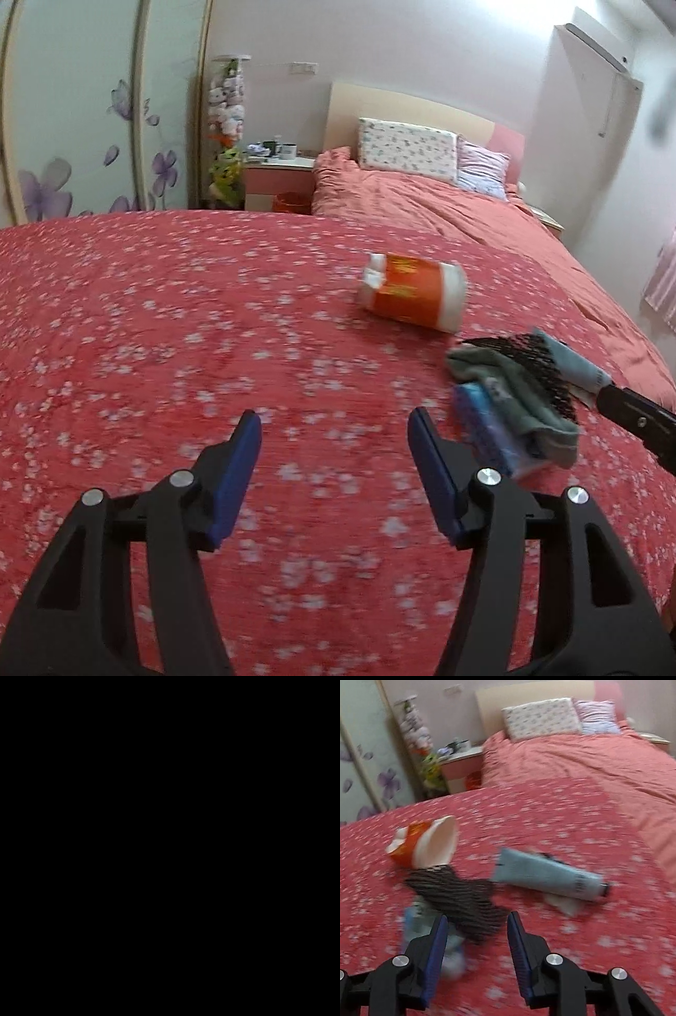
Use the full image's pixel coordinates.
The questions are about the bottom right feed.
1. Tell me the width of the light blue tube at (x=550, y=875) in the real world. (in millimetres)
Around 33 millimetres across.
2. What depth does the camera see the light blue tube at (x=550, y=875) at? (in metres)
Roughly 0.191 metres.
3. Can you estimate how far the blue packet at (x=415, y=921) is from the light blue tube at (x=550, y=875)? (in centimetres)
It's about 12.6 centimetres.
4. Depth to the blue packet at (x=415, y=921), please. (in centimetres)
About 17.8 centimetres.
